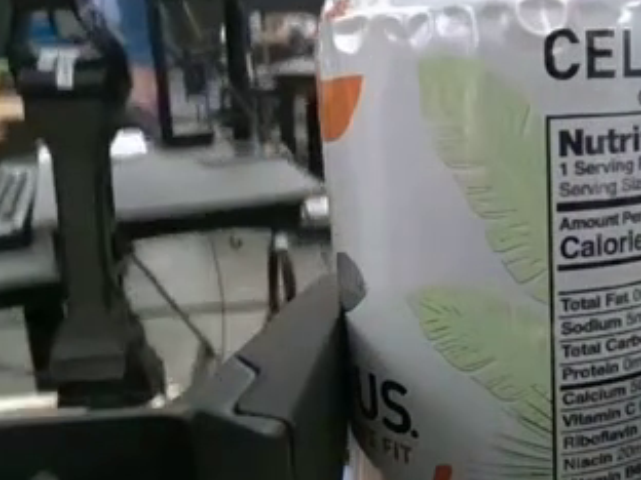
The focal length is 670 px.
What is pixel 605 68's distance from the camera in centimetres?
6.7

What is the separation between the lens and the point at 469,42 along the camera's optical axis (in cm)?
6.7

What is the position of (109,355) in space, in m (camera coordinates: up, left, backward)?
(-0.111, 0.198, -0.703)

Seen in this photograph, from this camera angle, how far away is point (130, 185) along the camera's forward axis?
50.37 inches

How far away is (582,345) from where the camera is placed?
0.241 feet

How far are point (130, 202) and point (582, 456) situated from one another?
1.157 metres

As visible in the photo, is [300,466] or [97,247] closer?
[300,466]

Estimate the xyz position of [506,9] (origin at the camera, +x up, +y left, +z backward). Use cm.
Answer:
(2.4, -1.9, -6.6)

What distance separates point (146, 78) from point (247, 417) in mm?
1021

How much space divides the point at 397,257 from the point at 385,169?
0.41 inches

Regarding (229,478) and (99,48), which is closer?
(229,478)

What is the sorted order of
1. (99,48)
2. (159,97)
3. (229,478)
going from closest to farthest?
1. (229,478)
2. (99,48)
3. (159,97)

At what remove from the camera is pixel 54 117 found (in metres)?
0.643

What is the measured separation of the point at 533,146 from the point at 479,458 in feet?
0.124

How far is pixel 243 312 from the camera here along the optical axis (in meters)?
2.978

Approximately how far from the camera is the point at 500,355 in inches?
2.97

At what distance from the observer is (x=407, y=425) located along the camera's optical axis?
0.270 feet

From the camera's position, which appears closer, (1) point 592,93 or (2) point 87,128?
(1) point 592,93

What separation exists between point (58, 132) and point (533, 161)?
0.638 meters

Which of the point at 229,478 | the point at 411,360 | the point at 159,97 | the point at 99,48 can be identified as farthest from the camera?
the point at 159,97

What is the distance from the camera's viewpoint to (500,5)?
0.216ft

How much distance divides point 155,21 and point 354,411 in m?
0.986

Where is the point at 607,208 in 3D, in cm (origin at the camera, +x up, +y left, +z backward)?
(0.3, -3.2, -7.0)
